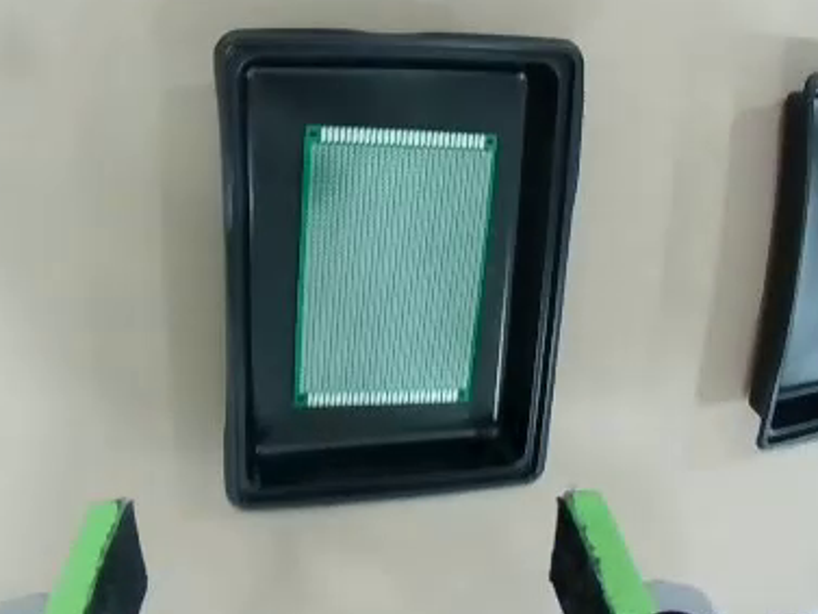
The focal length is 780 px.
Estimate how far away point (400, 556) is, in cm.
37.3
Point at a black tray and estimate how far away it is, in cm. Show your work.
Location: (287, 83)
Edge pixels: (226, 267), (563, 267)
Span in the image = 563 - 226 = 337 px
Actual span: about 13.4 cm
Distance from the camera = focal length * actual span / span in the image = 780 * 13.4 / 337 = 31.0 cm
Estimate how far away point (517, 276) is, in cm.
33.2
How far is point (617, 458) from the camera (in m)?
0.379
